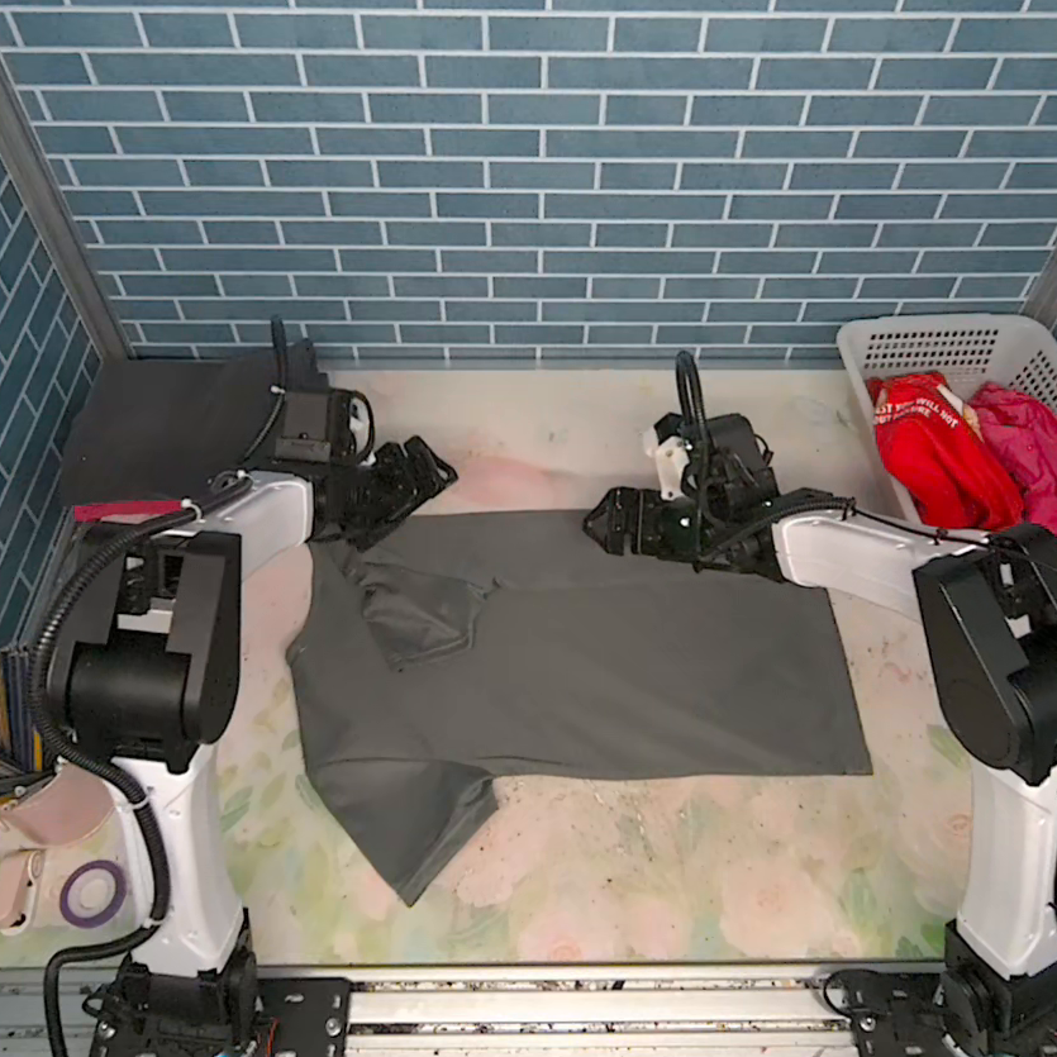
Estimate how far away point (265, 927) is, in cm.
80.6
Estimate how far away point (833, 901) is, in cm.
82.3
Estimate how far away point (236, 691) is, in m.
0.60
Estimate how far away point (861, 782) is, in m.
0.88
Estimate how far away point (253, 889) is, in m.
0.82
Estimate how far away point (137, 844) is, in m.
0.59
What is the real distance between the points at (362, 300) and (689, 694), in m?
0.62
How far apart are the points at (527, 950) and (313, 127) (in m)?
0.83
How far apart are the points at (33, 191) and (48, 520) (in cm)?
37.0
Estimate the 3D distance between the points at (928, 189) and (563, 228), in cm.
41.9
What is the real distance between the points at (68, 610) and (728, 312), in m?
0.91
